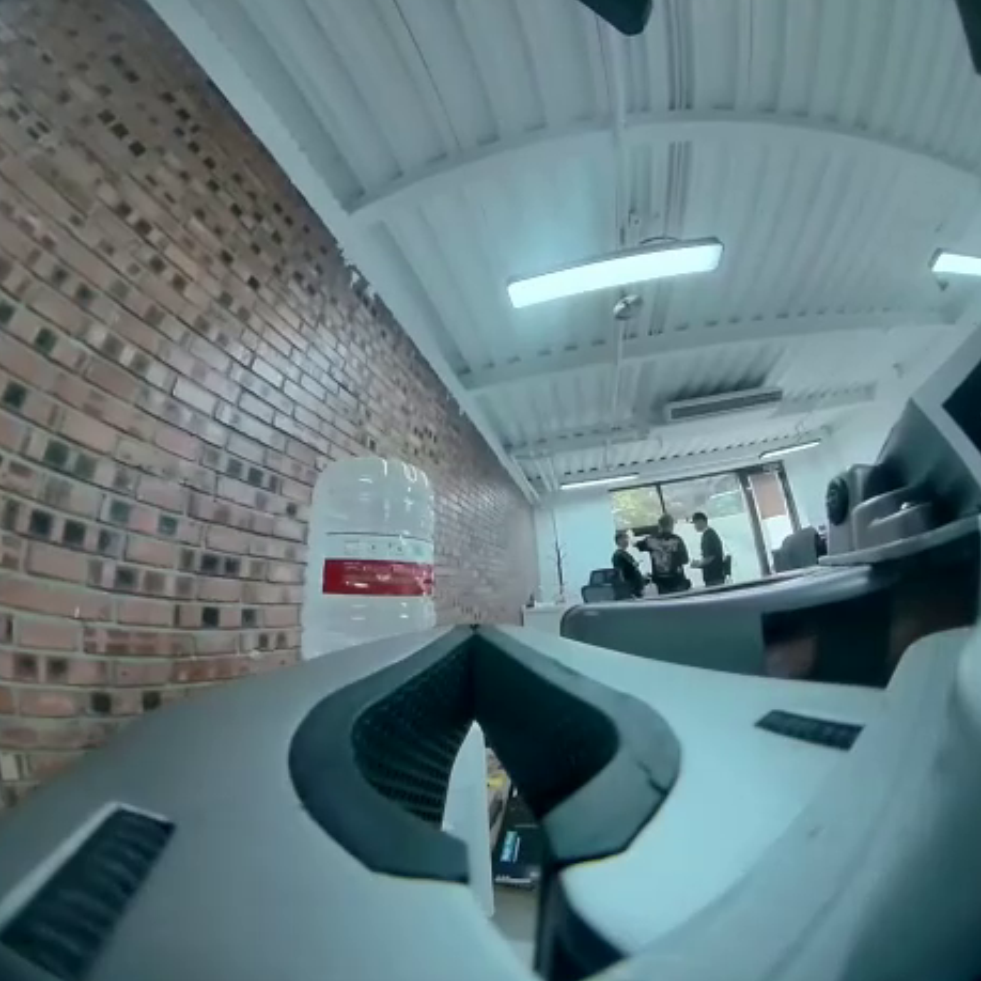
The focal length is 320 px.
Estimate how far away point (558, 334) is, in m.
2.435
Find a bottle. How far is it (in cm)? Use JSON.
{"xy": [375, 556], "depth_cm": 48.2}
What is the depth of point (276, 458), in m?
0.815
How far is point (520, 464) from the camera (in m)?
4.250
